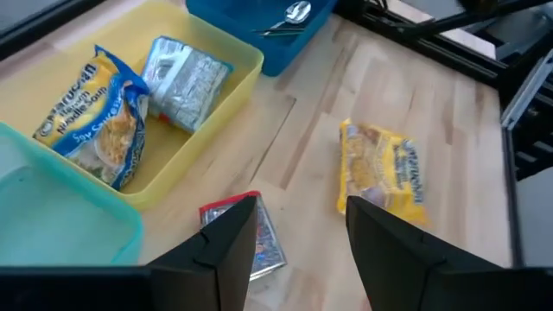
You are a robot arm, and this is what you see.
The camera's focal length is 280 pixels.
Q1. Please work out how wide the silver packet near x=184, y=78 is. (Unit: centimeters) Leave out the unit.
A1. 9.9

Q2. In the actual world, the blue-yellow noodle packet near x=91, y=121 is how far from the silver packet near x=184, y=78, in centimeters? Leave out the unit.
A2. 11.4

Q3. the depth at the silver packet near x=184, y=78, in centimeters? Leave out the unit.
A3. 34.4

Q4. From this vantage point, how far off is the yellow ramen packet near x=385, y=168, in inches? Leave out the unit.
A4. 14.3

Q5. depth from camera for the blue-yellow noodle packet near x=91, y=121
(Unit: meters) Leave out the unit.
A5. 0.291

